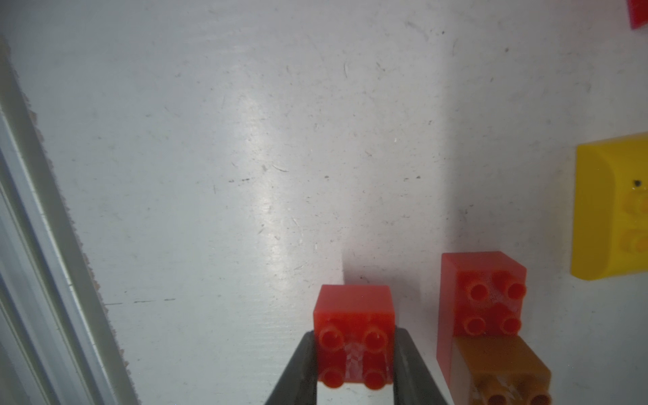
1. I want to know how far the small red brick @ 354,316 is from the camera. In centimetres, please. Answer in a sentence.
The camera is separated from the small red brick @ 354,316 by 8.3cm.
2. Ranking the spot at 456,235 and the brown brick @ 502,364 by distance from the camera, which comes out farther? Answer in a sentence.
Between the brown brick @ 502,364 and the spot at 456,235, the one that lies farther from the camera is the spot at 456,235.
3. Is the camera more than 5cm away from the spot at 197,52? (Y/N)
Y
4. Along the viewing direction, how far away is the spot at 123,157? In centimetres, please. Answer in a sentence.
The range from the camera to the spot at 123,157 is 11.4cm.
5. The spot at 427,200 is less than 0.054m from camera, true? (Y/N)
N
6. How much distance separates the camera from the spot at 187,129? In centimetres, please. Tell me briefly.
From the lens, the spot at 187,129 is about 11.0cm away.
